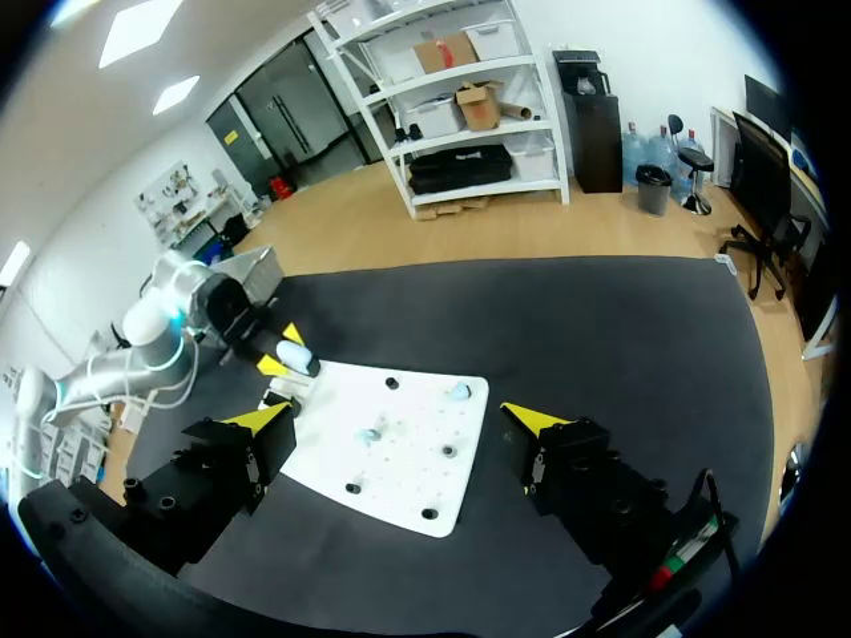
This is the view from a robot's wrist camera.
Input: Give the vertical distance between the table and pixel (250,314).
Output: 87 millimetres
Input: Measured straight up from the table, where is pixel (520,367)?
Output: 0 millimetres
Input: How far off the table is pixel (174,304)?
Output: 172 millimetres
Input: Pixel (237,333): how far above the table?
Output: 86 millimetres
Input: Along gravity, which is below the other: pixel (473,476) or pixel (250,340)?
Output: Pixel (473,476)
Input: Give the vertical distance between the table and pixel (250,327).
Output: 76 millimetres
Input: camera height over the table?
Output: 262 millimetres
